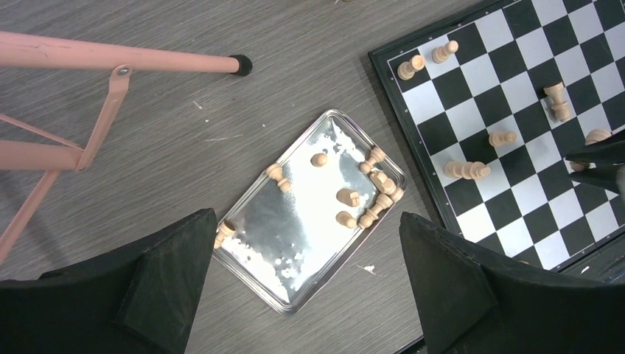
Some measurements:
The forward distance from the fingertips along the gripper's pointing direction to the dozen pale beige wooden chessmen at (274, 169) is 0.12m.
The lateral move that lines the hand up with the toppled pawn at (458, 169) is 0.15m to the right.
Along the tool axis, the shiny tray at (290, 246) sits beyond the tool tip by 0.08m.
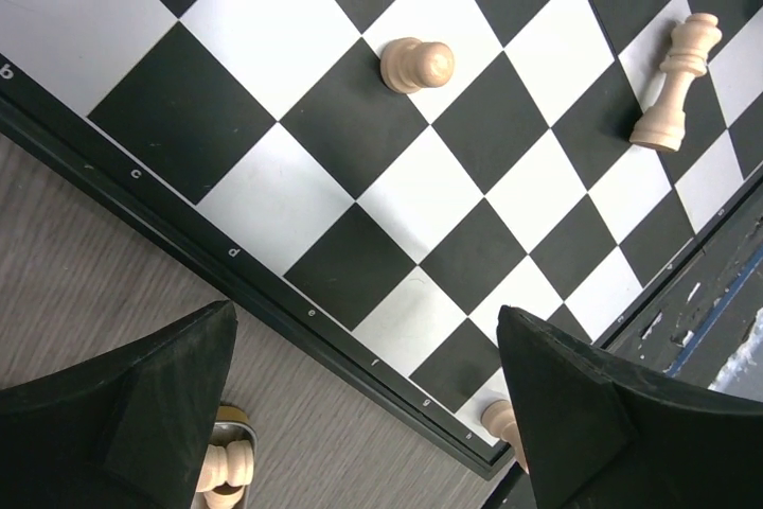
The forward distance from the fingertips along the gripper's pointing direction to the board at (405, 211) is 0.03m.
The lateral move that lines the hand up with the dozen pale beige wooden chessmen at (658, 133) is 0.11m to the right.
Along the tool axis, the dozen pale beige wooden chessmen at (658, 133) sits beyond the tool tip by 0.07m.
